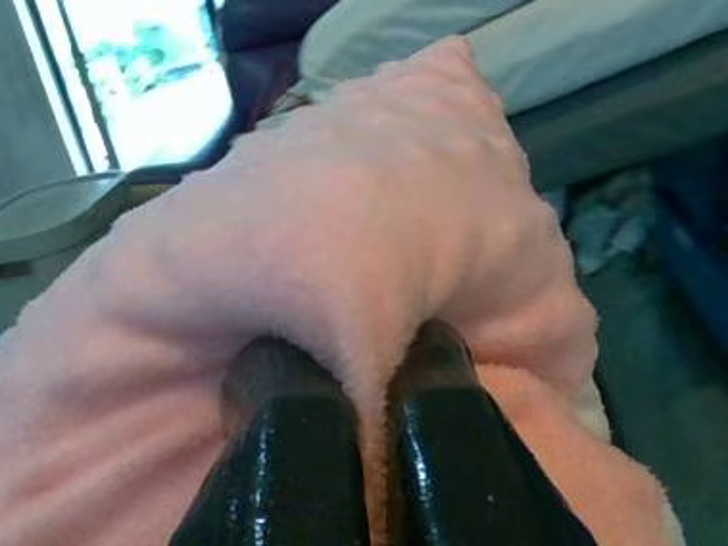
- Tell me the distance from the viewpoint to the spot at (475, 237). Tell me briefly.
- It's roughly 4.4 in from the lens.
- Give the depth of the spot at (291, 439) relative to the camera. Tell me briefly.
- I'd estimate 2.6 in.
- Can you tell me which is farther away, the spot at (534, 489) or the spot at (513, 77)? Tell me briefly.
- The spot at (513, 77) lies farther out.
